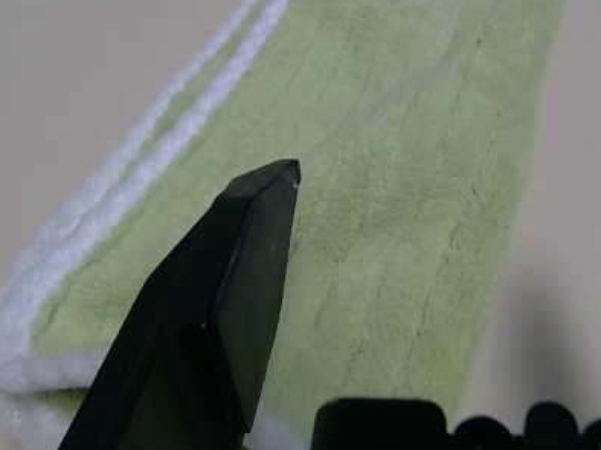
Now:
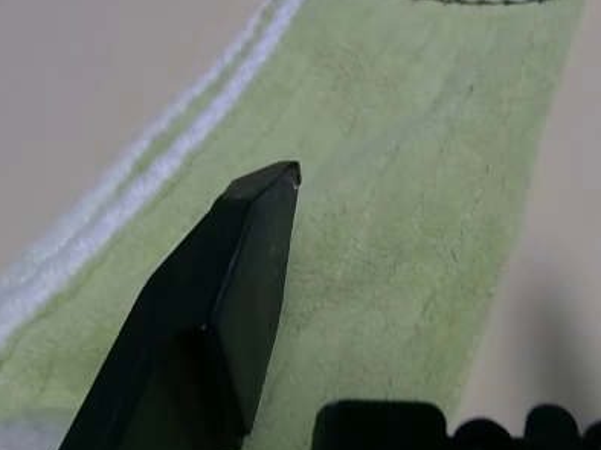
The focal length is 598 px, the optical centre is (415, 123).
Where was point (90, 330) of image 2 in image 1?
[139, 273]
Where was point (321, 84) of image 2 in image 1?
[333, 43]
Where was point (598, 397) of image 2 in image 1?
out of view
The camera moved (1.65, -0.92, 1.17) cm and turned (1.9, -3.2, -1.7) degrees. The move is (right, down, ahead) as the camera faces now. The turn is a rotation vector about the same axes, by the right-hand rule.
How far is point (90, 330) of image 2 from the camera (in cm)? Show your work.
Match in image 1: (139, 273)
Lens distortion: small
Corrected for the turn = (139, 273) rotated by (-1.9, 3.2, 1.7) degrees = (172, 283)
Parallax in x = 172 - 90 = 82 px
Pixels from centre = 172 - 415 = -243 px
Depth = (focal length * move right - pixels from centre * move ahead) / parallax = (598 * 1.65 - (-243) * 1.17) / 82 = (986.7 - (-284.31)) / 82 = 1271.01 / 82 = 15.5 cm
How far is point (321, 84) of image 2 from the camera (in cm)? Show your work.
Match in image 1: (333, 43)
Lens distortion: small
Corrected for the turn = (333, 43) rotated by (-1.9, 3.2, 1.7) degrees = (369, 62)
Parallax in x = 369 - 321 = 48 px
Pixels from centre = 369 - 415 = -46 px
Depth = (focal length * move right - pixels from centre * move ahead) / parallax = (598 * 1.65 - (-46) * 1.17) / 48 = (986.7 - (-53.82)) / 48 = 1040.52 / 48 = 21.7 cm
